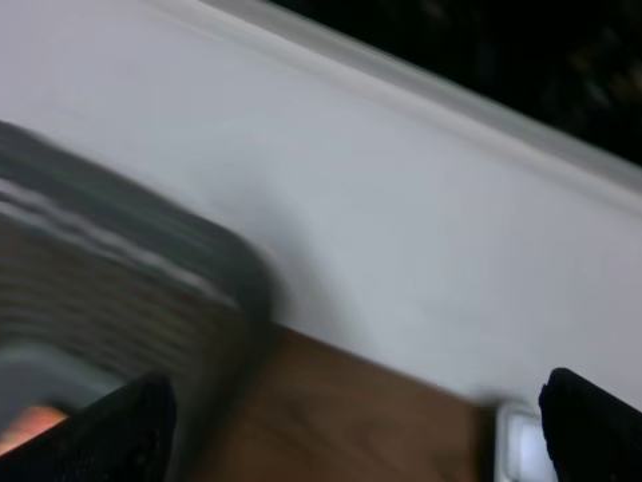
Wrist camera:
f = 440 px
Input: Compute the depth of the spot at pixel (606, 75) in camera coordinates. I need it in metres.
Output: roughly 0.455 metres
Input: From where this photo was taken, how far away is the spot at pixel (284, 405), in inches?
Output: roughly 21.1 inches
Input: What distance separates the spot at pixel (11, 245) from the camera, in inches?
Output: roughly 15.8 inches
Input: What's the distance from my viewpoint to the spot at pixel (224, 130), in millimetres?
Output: roughly 442 millimetres
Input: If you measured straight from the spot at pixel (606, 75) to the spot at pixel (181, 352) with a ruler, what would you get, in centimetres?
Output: roughly 53.3 centimetres
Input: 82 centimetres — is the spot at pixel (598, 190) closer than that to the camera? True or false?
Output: true
